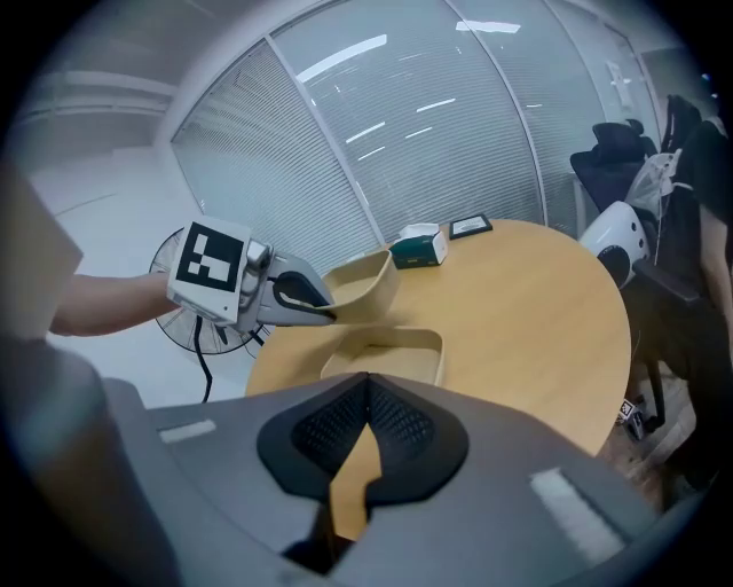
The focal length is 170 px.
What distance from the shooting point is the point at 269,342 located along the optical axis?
55.9 cm

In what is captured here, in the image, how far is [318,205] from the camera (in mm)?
926

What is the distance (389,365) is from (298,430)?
21.1cm

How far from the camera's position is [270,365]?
42.5 cm

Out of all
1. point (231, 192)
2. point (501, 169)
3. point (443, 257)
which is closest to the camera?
point (443, 257)

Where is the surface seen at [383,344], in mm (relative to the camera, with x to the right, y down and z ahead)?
(23, 95, 280)

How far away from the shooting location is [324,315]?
225 mm

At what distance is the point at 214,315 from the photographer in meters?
0.119

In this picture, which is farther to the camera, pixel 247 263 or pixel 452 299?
pixel 452 299

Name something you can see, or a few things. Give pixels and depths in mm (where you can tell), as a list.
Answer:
- raised tray [368,287]
- flat tray [384,353]: 268 mm

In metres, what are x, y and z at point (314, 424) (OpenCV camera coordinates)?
(-0.022, 0.056, 0.058)

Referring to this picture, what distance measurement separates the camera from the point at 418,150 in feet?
2.479

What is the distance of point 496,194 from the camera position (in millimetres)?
807

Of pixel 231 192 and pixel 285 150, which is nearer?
pixel 285 150

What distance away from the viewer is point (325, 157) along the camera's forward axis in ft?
2.620

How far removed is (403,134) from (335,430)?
1.103 metres

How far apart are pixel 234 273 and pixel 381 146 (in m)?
0.980
